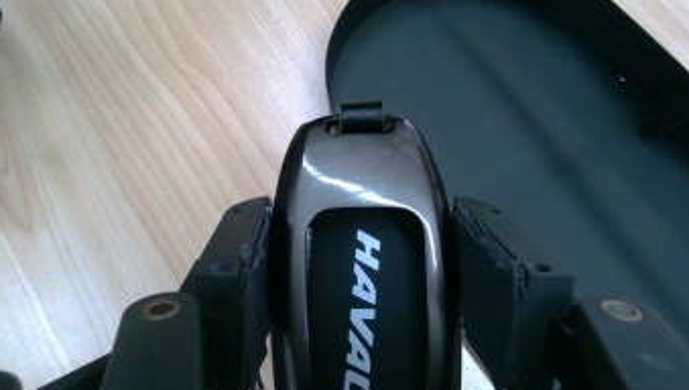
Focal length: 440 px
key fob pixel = column 360, row 299
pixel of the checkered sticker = No checkered sticker in view.
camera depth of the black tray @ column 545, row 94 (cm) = 24.9
